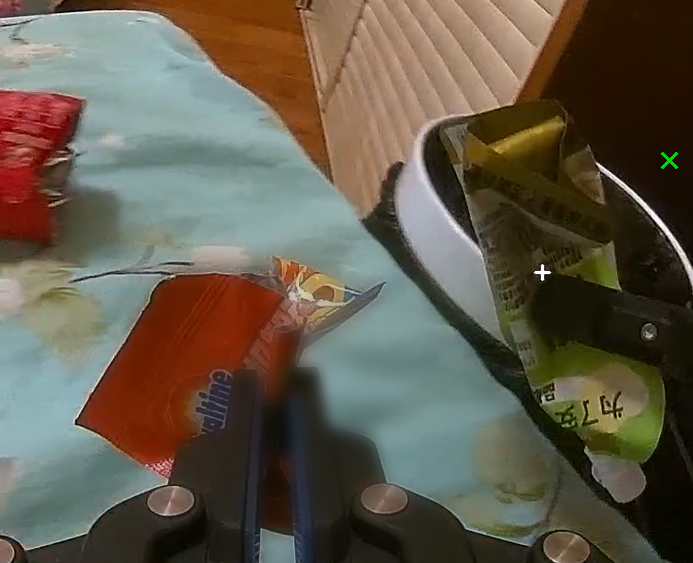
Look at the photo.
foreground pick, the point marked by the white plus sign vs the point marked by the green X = point marked by the white plus sign
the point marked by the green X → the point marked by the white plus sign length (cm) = 40.4
